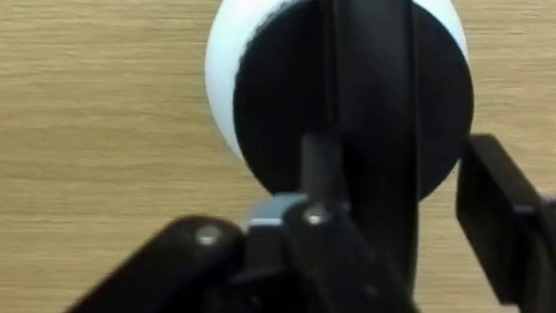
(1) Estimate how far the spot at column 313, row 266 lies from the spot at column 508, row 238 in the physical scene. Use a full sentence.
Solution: Between the spot at column 508, row 238 and the spot at column 313, row 266, the distance is 2 in.
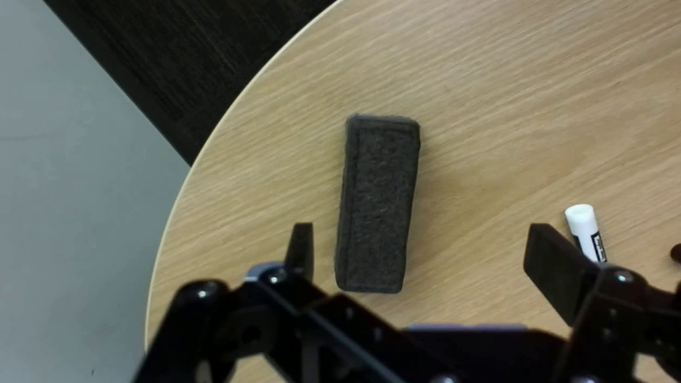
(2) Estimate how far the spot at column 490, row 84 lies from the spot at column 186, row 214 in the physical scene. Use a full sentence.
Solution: Between the spot at column 186, row 214 and the spot at column 490, row 84, the distance is 9 in.
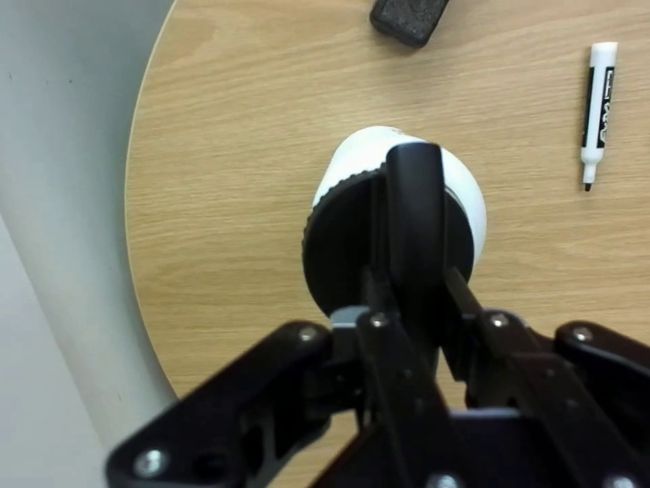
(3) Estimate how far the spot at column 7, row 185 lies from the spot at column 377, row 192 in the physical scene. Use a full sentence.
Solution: Between the spot at column 377, row 192 and the spot at column 7, row 185, the distance is 14 in.
